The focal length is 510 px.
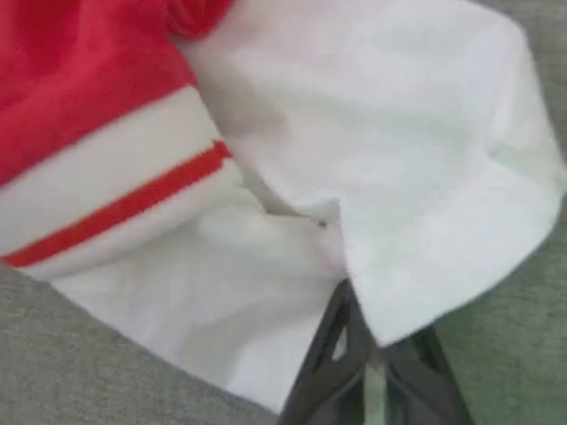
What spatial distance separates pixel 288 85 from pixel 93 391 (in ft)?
0.275

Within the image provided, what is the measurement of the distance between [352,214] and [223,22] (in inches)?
1.78

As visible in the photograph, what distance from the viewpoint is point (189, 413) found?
4.69 inches

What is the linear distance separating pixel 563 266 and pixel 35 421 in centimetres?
12.6

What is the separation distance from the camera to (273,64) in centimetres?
10.0

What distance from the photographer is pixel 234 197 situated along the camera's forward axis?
101 mm

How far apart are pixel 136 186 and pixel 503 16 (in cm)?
7.3

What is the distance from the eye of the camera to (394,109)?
0.093 metres

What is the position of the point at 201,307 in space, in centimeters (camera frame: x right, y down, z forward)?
(-1.6, 1.9, 10.5)

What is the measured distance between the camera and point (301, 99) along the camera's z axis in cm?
9.9

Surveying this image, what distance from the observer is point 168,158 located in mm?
98

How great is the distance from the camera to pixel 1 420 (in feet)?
0.443

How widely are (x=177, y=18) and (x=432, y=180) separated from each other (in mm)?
56

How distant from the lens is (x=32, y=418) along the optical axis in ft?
0.434

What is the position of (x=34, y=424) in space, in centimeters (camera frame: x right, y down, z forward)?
(-5.9, 5.1, 13.2)

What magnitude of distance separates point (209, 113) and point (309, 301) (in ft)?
0.138

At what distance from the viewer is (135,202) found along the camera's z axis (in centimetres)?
9.9

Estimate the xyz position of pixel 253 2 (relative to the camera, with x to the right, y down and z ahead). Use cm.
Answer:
(-0.6, -4.1, 10.3)
